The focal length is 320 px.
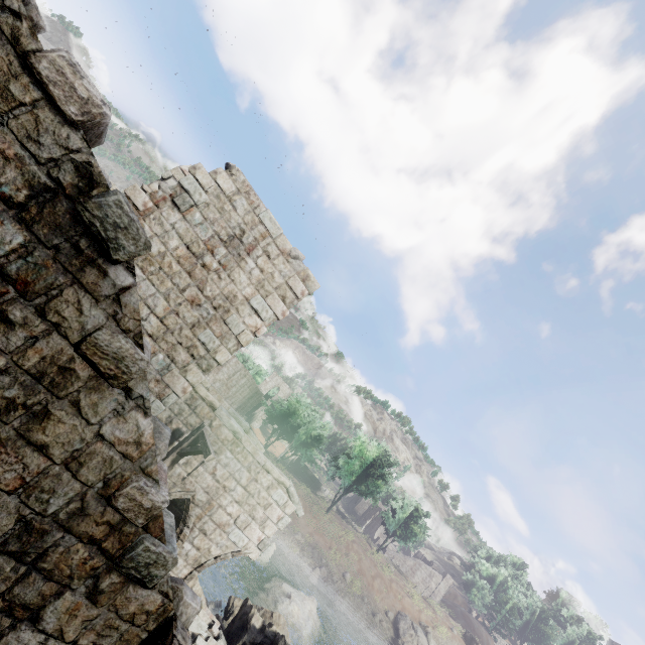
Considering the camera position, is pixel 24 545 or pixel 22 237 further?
pixel 24 545

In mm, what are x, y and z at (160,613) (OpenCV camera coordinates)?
(-2251, 4046, 4488)

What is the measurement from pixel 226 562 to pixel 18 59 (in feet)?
85.6

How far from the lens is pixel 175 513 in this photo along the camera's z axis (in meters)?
12.5

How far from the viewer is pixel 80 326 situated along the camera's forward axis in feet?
11.6

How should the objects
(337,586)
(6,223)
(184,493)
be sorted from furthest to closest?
(337,586), (184,493), (6,223)

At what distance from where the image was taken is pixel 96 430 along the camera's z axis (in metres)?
3.76

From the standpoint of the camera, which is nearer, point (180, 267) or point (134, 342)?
point (134, 342)

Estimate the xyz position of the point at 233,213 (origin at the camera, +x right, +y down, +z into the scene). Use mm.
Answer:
(-2459, -3014, 8891)

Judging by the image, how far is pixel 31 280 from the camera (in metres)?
3.28

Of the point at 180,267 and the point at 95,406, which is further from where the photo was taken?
the point at 180,267

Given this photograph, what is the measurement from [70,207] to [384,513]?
5256 cm

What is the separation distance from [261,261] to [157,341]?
3.46 m

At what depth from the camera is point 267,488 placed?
1065cm

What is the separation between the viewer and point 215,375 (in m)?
35.8

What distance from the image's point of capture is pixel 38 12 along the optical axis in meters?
3.40

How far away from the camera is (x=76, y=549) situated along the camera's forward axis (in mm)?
3844

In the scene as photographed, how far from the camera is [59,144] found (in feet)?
10.7

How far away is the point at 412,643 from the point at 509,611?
39713 millimetres

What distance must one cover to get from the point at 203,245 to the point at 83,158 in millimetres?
5332

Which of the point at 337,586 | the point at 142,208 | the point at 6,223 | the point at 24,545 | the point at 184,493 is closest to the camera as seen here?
the point at 6,223

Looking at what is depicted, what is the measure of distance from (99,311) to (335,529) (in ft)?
152

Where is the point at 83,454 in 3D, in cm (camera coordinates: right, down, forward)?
(-277, 152, 373)
